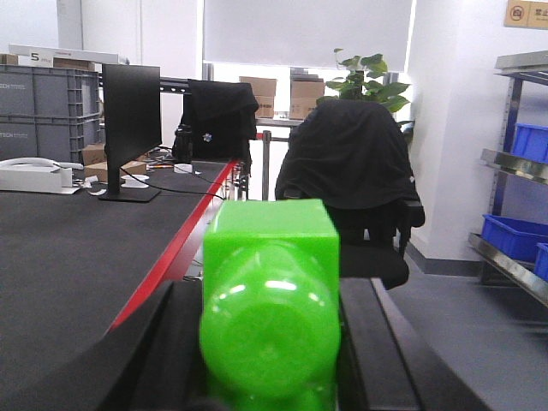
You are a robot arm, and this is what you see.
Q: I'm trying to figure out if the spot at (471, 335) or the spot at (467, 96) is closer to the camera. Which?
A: the spot at (471, 335)
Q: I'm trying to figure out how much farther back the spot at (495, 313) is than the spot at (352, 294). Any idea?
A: 7.2 feet
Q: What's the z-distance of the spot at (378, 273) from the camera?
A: 5.6 feet
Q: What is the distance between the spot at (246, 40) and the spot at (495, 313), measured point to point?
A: 8.2 feet
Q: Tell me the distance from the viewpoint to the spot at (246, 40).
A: 10.8 feet
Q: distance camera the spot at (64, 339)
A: 2.1 feet
